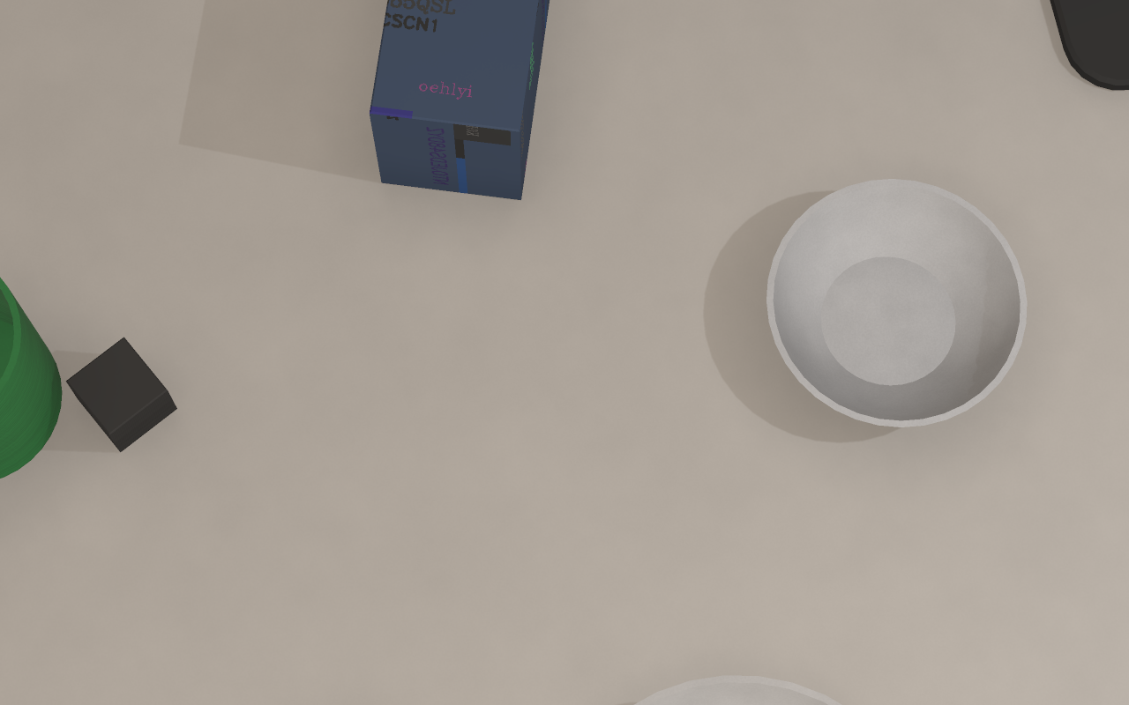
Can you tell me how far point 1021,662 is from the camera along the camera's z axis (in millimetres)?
1112

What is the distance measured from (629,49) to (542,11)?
5.9 cm

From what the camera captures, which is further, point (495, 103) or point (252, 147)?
point (252, 147)

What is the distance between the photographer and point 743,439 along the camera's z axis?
1.14 metres

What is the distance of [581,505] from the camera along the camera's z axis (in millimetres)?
1131

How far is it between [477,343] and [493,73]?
0.13 metres

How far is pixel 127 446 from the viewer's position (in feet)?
3.72

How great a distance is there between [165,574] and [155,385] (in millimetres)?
84

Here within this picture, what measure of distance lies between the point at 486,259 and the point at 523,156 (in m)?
0.05

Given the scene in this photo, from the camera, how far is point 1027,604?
44.08 inches

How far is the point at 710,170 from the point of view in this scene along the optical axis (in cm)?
117.6

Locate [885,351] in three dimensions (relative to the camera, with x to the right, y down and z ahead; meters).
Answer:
(0.145, -0.001, 1.148)

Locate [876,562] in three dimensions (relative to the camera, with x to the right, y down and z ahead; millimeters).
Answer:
(138, 93, 1124)

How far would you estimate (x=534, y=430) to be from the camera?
1.14 m

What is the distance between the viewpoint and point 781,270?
3.716 ft
